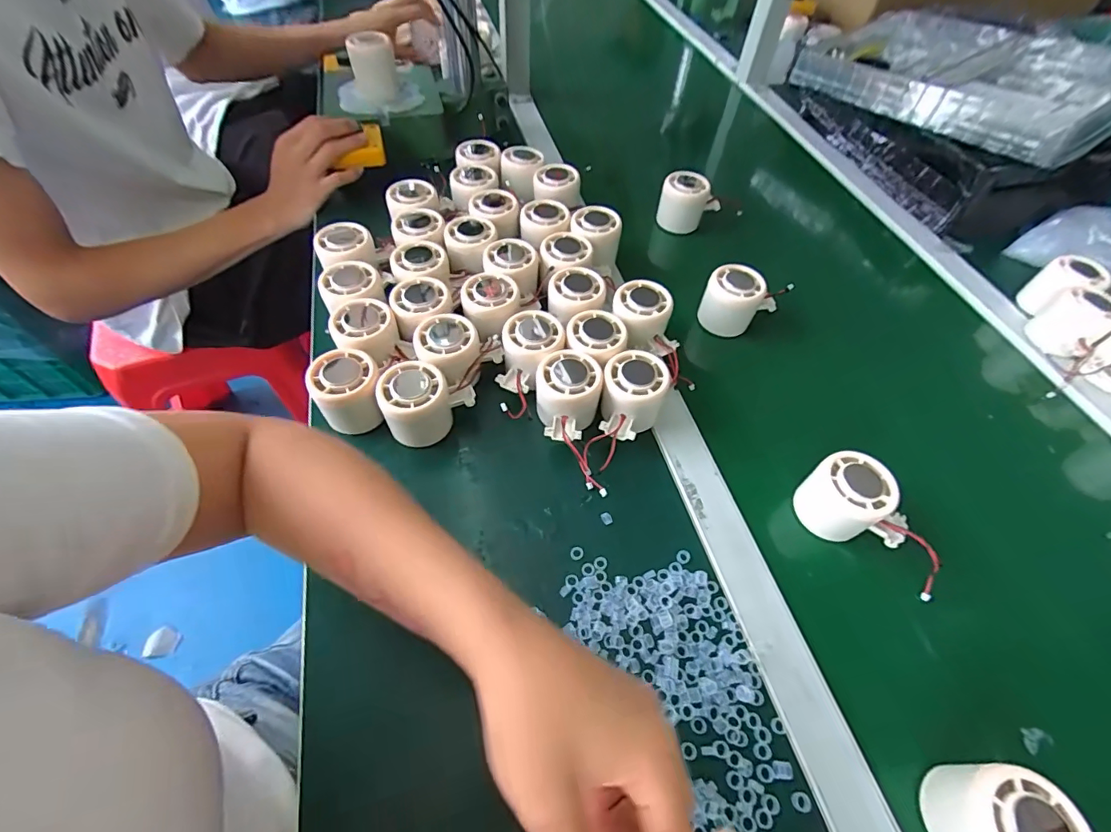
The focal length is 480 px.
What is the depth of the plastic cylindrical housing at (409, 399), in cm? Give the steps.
Opposite edges: (414, 360), (414, 448)
Physical size ≈ 7.4 cm
Size in the image = 448 - 360 = 88 px
Distance from the camera = focal length · physical size / size in the image = 480 · 7.4 / 88 = 40.4 cm
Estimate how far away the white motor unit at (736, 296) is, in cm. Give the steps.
Opposite edges: (698, 307), (776, 306)
Physical size ≈ 8.1 cm
Size in the image = √((776 - 698)² + (307 - 306)²) = 78 px
Distance from the camera = focal length · physical size / size in the image = 480 · 8.1 / 78 = 49.8 cm
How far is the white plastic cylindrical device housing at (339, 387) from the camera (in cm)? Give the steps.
Opposite edges: (347, 348), (346, 435)
Physical size ≈ 7.3 cm
Size in the image = √((347 - 346)² + (435 - 348)²) = 87 px
Distance from the camera = focal length · physical size / size in the image = 480 · 7.3 / 87 = 40.3 cm
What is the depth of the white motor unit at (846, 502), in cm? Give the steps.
Opposite edges: (792, 497), (900, 497)
Physical size ≈ 8.3 cm
Size in the image = 900 - 792 = 108 px
Distance from the camera = focal length · physical size / size in the image = 480 · 8.3 / 108 = 36.9 cm
